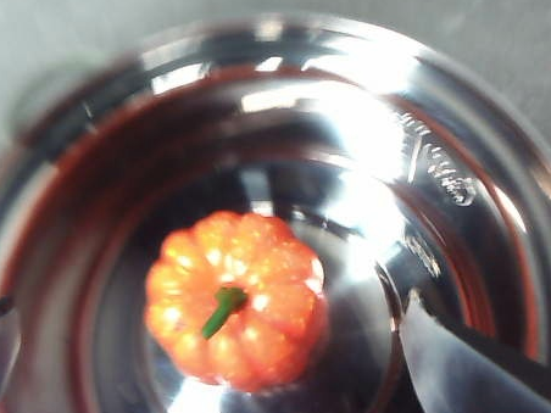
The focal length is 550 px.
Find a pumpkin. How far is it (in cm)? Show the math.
Position in the image: (235, 299)
Edge pixels: (147, 296), (326, 306)
Size in the image = √((326 - 147)² + (306 - 296)²) = 179 px
Real size ≈ 7.5 cm
Distance = focal length × real size / size in the image = 550 × 7.5 / 179 = 23.0 cm
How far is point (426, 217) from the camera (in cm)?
24.2
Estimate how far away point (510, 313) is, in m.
0.19
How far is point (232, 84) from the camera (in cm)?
24.1
